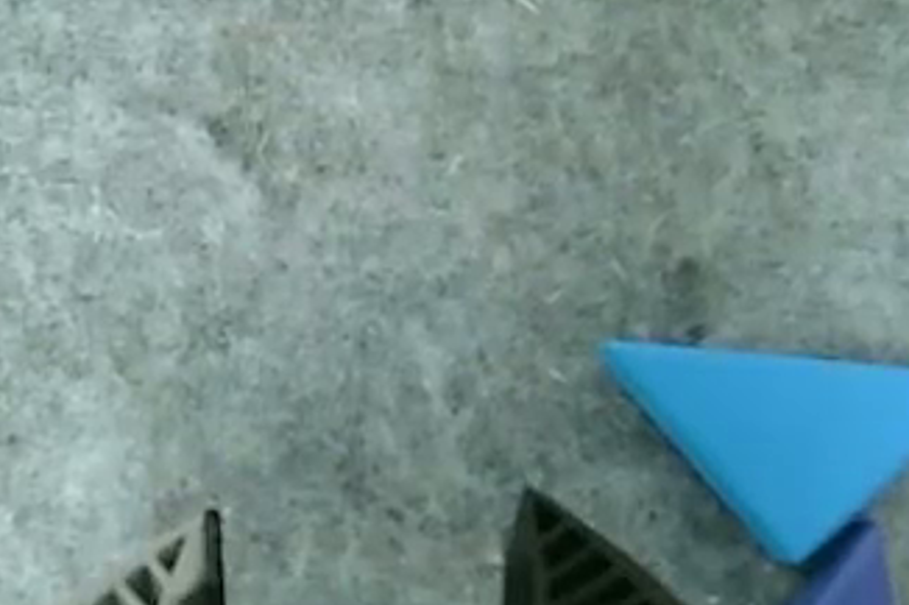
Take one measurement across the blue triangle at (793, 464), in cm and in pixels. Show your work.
True size ≈ 2.4 cm
Endpoints: (785, 558), (803, 358)
Size in pixels = sqrt((803 - 785)^2 + (558 - 358)^2) = 201 px
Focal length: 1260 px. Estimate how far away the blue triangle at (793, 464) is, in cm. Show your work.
Depth = focal length * true size / size in pixels = 1260 * 2.4 / 201 = 15.0 cm
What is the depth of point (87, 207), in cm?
16.1
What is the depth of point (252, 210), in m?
0.161
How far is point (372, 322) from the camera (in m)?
0.159
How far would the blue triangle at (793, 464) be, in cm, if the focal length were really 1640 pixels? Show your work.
Depth = focal length * true size / size in pixels = 1640 * 2.4 / 201 = 19.6 cm
